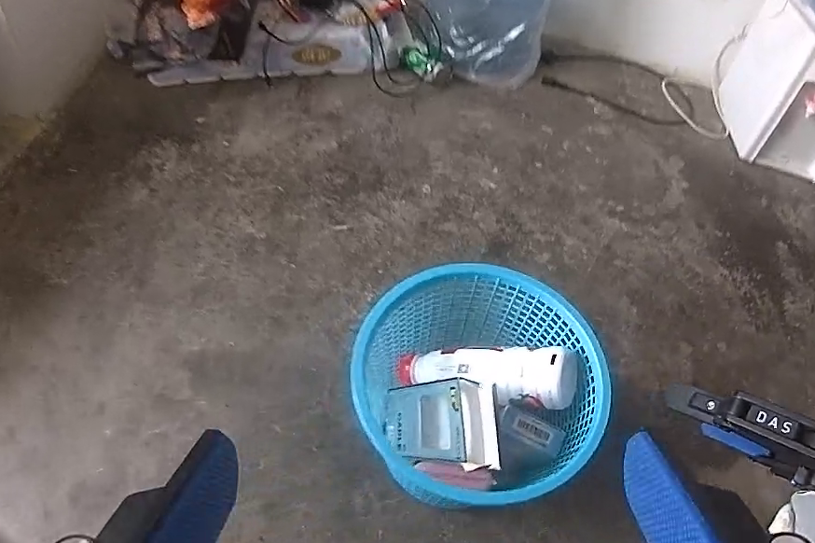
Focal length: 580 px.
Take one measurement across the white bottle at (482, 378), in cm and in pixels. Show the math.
Actual size ≈ 19.4 cm
Opposite edges: (398, 378), (578, 378)
Size in pixels = 578 - 398 = 180 px
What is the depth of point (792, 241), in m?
1.022
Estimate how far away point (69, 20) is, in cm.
89.4
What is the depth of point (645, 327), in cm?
84.6
